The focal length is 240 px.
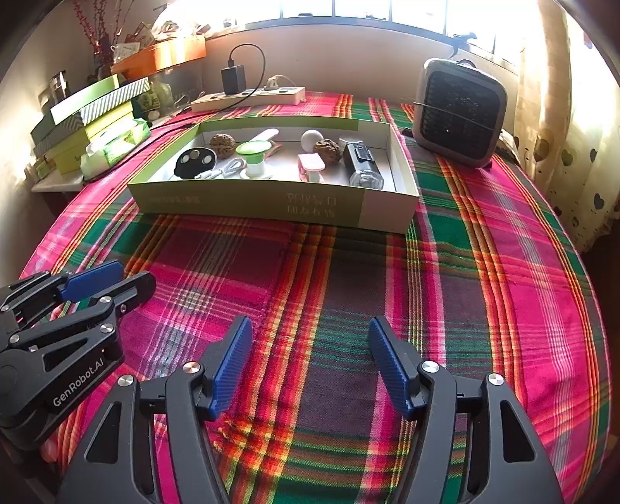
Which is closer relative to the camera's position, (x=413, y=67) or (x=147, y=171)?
(x=147, y=171)

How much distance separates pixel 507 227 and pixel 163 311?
0.999ft

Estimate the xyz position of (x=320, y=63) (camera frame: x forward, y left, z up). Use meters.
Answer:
(0.457, -0.032, 0.503)

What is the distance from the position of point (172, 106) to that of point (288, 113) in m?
0.390

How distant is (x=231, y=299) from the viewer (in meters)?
0.137

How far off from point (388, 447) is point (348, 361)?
0.052m

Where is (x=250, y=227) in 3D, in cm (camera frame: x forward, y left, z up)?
(17.4, 4.3, 2.4)

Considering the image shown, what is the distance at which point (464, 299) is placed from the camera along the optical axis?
133 mm

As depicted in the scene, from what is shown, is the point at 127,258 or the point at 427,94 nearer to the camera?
the point at 127,258

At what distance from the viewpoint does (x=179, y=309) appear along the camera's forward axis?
0.435ft

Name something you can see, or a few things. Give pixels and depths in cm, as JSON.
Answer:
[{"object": "green-topped spool", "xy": [254, 156], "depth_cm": 19.3}, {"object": "black round case", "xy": [194, 162], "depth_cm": 20.8}, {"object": "small grey heater", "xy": [458, 113], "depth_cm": 20.3}, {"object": "shallow green-and-white cardboard box", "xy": [271, 204], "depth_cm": 16.4}]

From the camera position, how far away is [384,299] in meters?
0.136

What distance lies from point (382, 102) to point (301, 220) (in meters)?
0.449

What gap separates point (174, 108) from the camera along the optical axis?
47.4 cm

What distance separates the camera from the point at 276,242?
0.542ft

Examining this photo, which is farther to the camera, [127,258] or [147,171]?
[147,171]

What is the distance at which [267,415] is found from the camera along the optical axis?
0.316 ft

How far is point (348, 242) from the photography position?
164 mm
